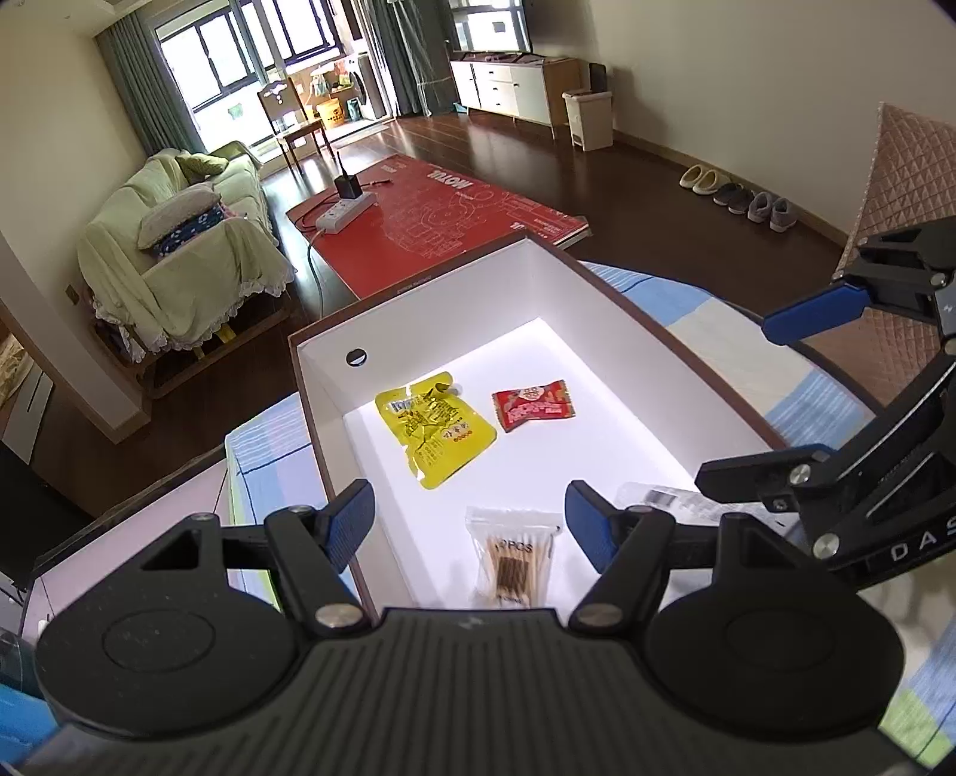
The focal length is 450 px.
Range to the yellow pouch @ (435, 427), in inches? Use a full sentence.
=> The z-distance from the camera to the yellow pouch @ (435, 427) is 15.8 inches.
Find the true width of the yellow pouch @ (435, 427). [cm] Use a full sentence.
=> Width-wise, the yellow pouch @ (435, 427) comes in at 7.1 centimetres.
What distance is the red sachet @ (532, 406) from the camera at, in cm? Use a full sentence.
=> The depth of the red sachet @ (532, 406) is 39.4 centimetres.
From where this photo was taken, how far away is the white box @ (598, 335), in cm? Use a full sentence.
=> The white box @ (598, 335) sits 36.9 centimetres from the camera.
